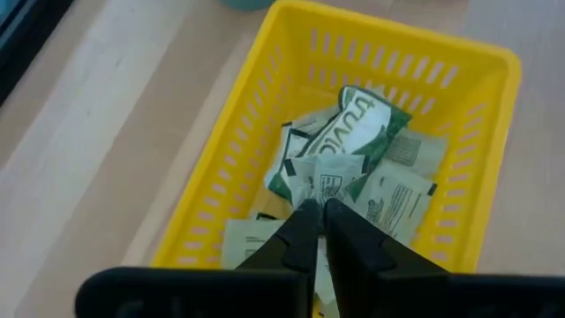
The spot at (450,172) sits thirteen centimetres from the camera.
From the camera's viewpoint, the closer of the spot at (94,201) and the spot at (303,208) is the spot at (303,208).
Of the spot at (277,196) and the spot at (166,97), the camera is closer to the spot at (277,196).
